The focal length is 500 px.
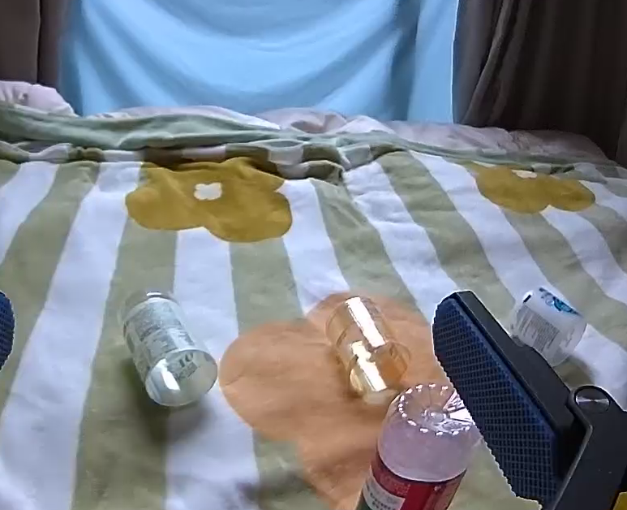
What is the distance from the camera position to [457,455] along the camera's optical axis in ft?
0.876

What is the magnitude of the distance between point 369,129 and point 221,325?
615mm

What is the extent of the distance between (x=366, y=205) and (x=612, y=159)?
1007 mm

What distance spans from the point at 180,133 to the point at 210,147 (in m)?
0.061

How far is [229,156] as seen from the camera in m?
0.791

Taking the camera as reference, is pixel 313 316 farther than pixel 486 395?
Yes

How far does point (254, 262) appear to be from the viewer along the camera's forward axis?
601mm

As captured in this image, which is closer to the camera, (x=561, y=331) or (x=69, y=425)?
(x=69, y=425)

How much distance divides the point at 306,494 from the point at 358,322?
0.172m

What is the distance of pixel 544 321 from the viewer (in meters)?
0.479

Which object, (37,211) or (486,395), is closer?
(486,395)

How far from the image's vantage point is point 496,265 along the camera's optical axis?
0.648 m

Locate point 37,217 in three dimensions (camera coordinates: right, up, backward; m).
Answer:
(-0.352, 0.038, -0.573)

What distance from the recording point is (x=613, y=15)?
1.135 m

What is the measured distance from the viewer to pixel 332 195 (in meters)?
0.759

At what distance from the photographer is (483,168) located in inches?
33.53

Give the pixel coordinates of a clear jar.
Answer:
[165, 351]

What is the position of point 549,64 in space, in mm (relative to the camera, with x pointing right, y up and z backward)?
(668, 476, -1193)
